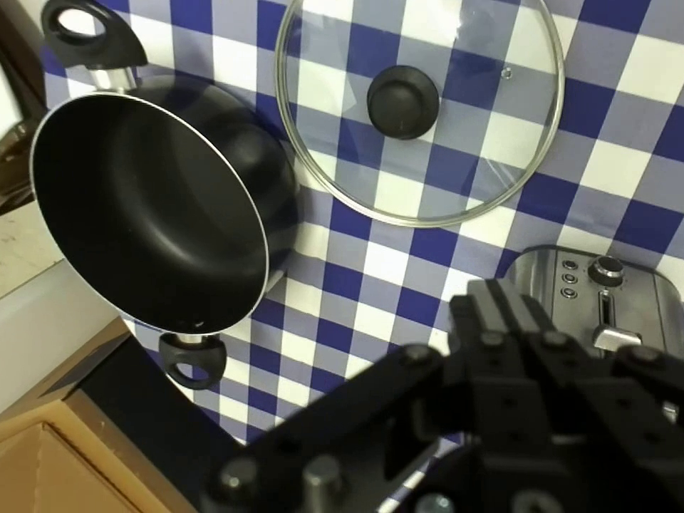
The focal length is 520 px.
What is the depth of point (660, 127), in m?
0.409
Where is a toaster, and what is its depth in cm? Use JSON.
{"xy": [609, 300], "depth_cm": 41.2}
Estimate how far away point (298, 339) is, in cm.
65.3
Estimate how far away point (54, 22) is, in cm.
40.6
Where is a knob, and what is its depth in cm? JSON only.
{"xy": [606, 268], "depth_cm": 42.6}
